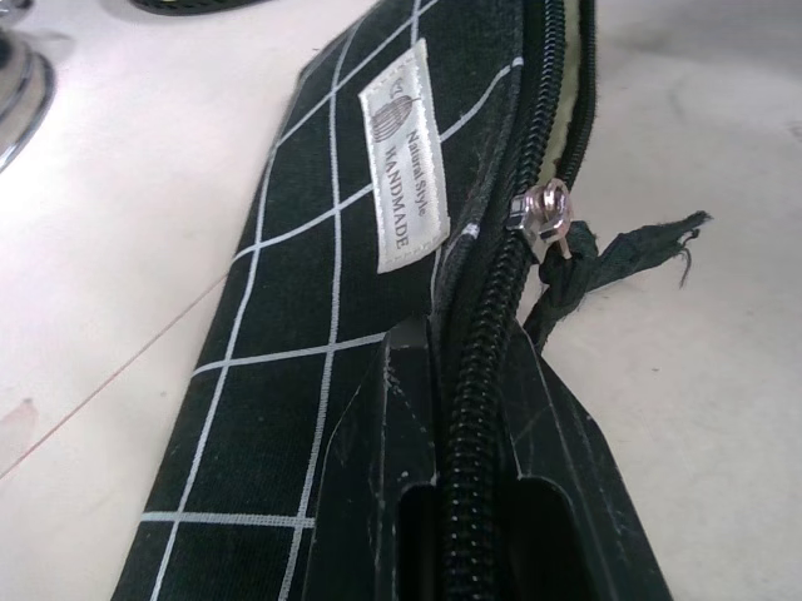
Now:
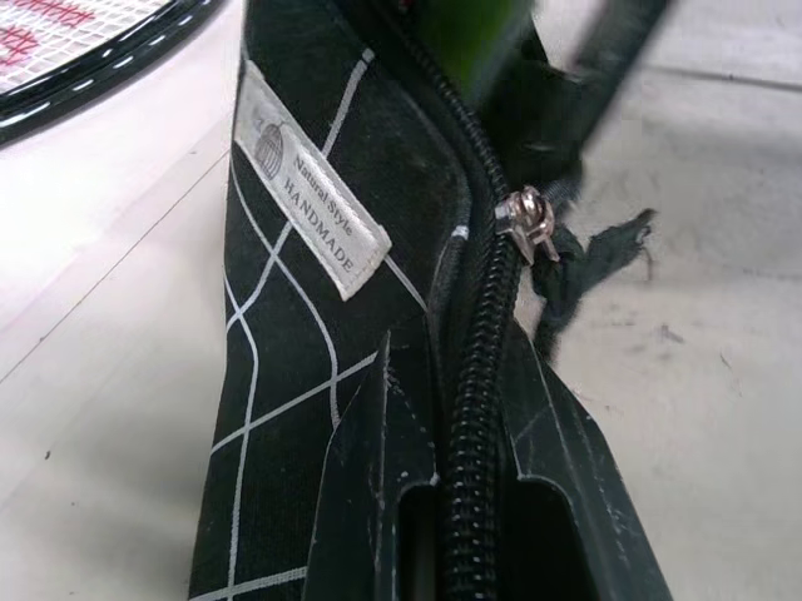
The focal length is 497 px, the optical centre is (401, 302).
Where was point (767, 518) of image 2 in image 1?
out of view
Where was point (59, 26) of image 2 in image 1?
out of view
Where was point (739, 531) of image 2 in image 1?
out of view
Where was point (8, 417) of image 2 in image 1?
hidden
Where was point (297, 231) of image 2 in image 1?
moved
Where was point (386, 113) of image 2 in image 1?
moved
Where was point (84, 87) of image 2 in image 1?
out of view
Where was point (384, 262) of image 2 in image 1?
moved
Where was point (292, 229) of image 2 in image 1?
moved
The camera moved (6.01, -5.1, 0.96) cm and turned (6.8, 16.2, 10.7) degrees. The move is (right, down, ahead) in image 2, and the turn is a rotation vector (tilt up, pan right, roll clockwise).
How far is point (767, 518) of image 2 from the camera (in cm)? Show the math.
Same point in image 1: out of view, so can't triangulate
Estimated depth ~ 11.4 cm
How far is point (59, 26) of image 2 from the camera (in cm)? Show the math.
Same point in image 1: out of view, so can't triangulate
Estimated depth ~ 32.5 cm
